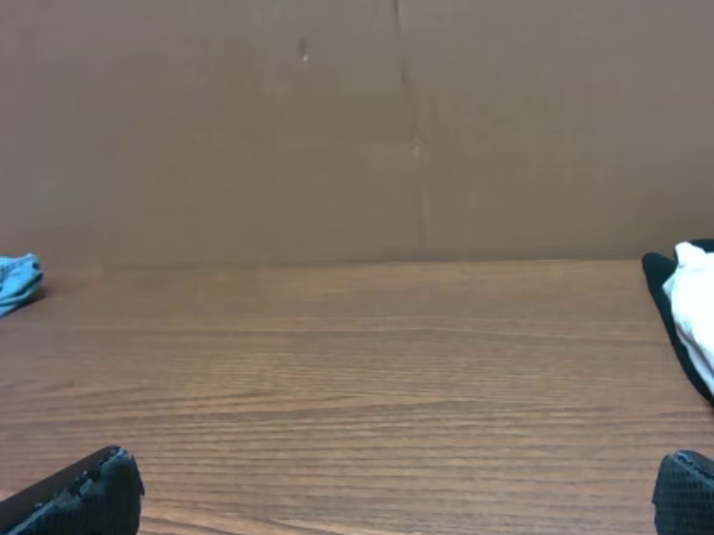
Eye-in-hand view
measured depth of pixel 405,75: 566 mm.
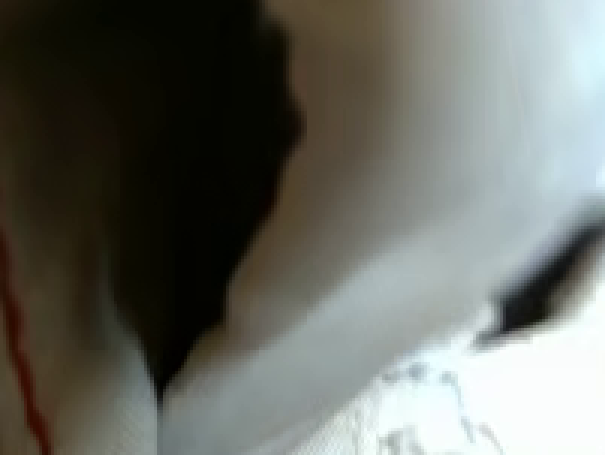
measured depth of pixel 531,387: 287 mm.
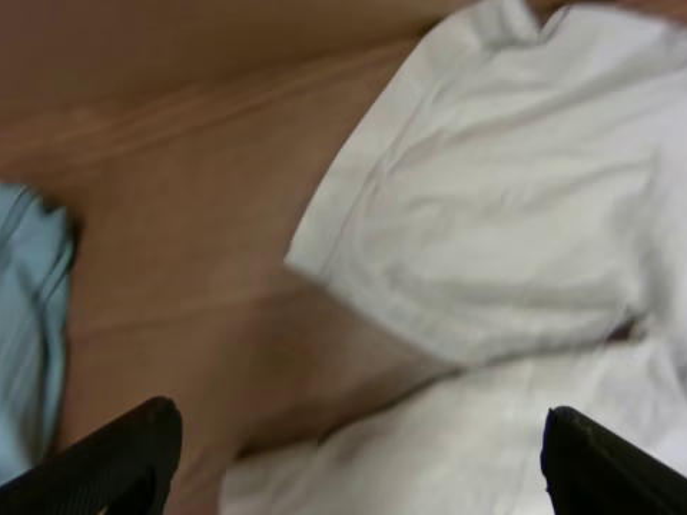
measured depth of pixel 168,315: 324 mm.
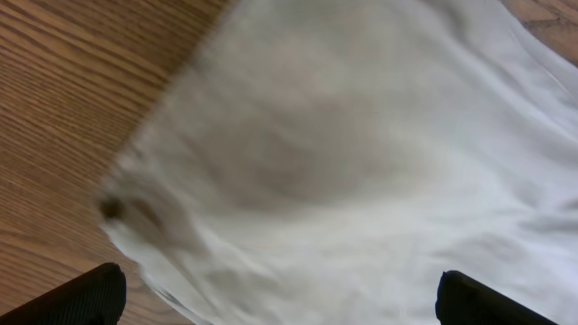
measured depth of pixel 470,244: 222 mm.
